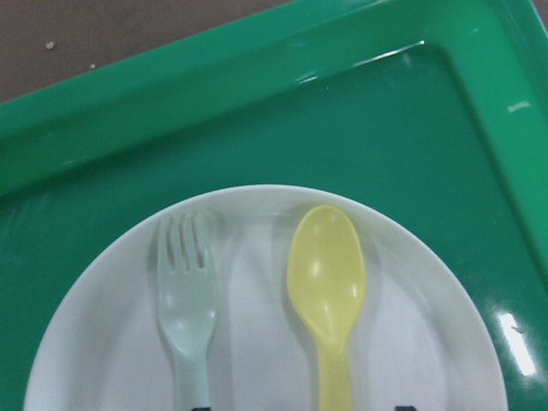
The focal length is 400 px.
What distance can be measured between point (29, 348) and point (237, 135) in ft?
0.439

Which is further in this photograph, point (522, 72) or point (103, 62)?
point (103, 62)

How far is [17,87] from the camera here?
0.624 ft

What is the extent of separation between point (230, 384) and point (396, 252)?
94mm

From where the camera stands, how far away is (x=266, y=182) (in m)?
0.187

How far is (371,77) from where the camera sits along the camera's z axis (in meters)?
0.194

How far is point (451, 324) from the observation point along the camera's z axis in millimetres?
176

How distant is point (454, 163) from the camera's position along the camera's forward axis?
190mm

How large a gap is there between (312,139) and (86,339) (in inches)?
5.27

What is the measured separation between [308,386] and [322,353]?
0.061 feet

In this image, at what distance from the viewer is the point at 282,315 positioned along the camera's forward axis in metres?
0.178

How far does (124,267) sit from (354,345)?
106 millimetres

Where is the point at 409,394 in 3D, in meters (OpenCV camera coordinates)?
(0.060, 0.082, 0.176)

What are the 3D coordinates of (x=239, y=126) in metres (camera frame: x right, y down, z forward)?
(-0.017, -0.039, 0.190)

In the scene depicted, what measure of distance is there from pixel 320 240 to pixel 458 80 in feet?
0.344

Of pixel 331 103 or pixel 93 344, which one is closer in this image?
pixel 93 344

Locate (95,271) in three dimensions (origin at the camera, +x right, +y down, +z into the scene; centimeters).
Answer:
(-7.5, 2.7, 16.7)

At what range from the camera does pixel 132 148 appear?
18.7 centimetres

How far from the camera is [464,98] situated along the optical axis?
193 mm

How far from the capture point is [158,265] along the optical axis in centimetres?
17.3
